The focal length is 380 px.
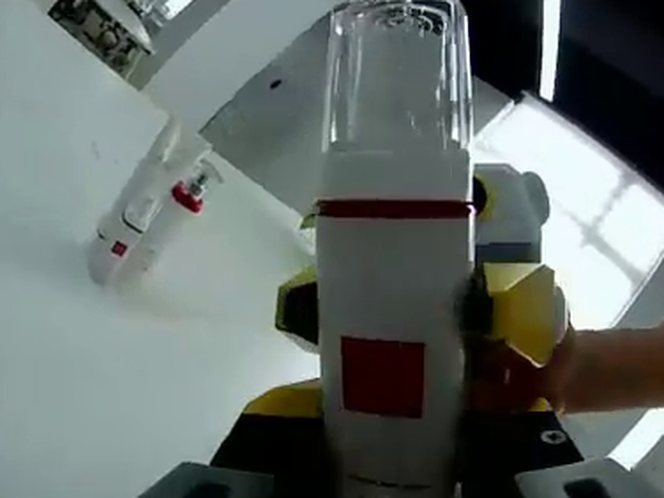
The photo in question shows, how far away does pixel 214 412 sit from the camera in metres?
0.35

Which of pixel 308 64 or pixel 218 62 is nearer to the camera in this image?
pixel 218 62

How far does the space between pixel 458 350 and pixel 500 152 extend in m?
2.97

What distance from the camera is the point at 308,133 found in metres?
3.26

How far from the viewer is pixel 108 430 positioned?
8.98 inches

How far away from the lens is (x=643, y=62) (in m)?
1.55

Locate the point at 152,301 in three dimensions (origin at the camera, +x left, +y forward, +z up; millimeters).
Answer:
(218, 414, -66)

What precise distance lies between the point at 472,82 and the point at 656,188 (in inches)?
72.67

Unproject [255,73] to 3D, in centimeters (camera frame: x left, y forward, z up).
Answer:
(69.6, 286.9, 145.1)

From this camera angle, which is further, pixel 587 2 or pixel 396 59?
pixel 587 2

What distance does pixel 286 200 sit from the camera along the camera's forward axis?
124.73 inches

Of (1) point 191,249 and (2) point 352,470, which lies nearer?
(2) point 352,470

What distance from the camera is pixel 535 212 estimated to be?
17.3cm

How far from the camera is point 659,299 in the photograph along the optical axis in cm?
188.6

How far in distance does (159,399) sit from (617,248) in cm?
286.7

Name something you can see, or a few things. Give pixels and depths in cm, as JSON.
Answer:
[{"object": "tall white bottle", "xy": [391, 345], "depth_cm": 7.6}]

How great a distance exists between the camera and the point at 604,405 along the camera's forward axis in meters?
0.20

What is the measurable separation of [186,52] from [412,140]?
115.55 inches
